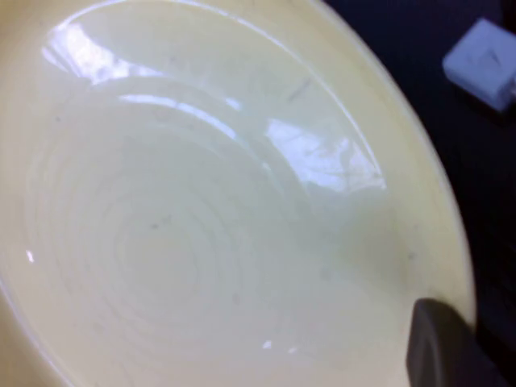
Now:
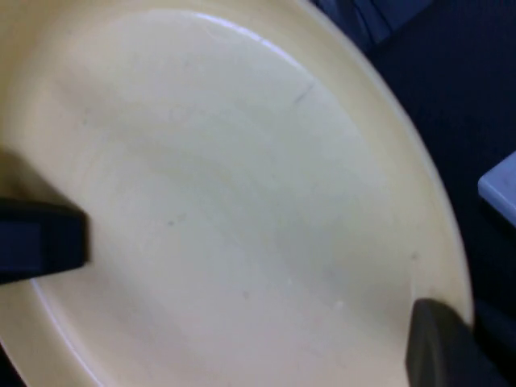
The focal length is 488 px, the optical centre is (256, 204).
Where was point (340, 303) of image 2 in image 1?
[225, 161]
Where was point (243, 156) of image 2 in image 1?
[112, 41]
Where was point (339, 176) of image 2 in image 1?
[191, 36]
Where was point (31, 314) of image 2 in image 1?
out of view
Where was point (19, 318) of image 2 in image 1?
out of view
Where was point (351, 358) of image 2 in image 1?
[244, 209]
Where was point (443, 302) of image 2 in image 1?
on the gripper
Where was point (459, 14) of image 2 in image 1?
out of view
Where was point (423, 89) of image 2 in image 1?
out of view
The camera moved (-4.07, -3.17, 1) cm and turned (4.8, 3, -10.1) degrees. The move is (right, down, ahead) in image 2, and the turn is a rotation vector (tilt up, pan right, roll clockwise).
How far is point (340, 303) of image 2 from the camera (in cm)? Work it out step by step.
Same point in image 1: (225, 161)
Lens distortion: small
With the camera's turn undone = (225, 161) rotated by (-4.8, -3, 10.1) degrees = (204, 195)
Shift in x = 204 − 340 = -136 px
Pixels from centre = 204 − 256 = -52 px
Depth = (focal length × move right − pixels from centre × move ahead) ÷ shift = (488 × (-4.07) − (-52) × 1) ÷ (-136) = (-1986.16 − (-52)) ÷ (-136) = -1934.16 ÷ (-136) = 14.2 cm
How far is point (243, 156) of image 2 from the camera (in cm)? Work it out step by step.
Same point in image 1: (112, 41)
Lens distortion: small
With the camera's turn undone = (112, 41) rotated by (-4.8, -3, 10.1) degrees = (115, 59)
Shift in x = 115 − 243 = -128 px
Pixels from centre = 115 − 256 = -141 px
Depth = (focal length × move right − pixels from centre × move ahead) ÷ shift = (488 × (-4.07) − (-141) × 1) ÷ (-128) = (-1986.16 − (-141)) ÷ (-128) = -1845.16 ÷ (-128) = 14.4 cm
